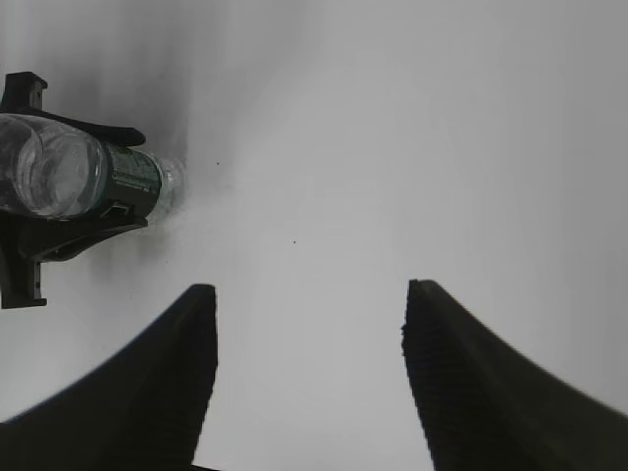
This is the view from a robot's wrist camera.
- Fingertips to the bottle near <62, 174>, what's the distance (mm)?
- ~201 mm
